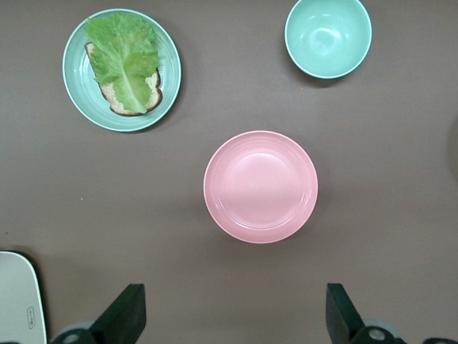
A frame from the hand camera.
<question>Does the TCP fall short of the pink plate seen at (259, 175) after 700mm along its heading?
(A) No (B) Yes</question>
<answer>(A) No</answer>
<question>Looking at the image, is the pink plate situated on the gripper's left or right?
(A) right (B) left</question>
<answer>(A) right</answer>
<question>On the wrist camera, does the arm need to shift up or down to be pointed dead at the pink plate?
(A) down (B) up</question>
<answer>(B) up</answer>
